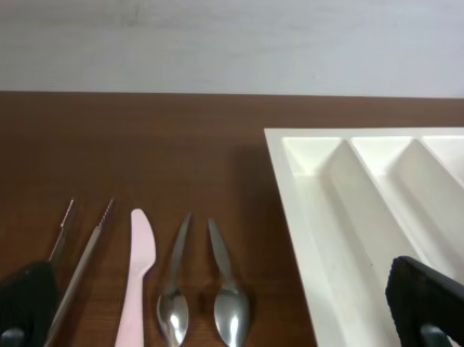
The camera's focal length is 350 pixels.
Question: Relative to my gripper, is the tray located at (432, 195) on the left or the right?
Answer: right

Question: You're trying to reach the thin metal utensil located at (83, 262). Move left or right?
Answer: left

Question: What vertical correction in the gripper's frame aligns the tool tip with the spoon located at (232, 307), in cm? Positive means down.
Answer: 14.1

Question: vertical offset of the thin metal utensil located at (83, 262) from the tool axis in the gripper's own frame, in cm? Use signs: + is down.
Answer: 14.7

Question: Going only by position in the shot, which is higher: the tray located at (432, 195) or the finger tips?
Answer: The tray located at (432, 195).

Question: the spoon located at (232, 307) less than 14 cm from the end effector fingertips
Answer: No.

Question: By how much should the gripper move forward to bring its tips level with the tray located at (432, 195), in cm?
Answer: 23.7

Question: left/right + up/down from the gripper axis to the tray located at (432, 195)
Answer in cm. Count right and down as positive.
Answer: [21.6, 12.7]

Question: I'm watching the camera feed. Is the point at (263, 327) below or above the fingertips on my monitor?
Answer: Below.

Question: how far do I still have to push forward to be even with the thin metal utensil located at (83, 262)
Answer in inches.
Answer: 6.3

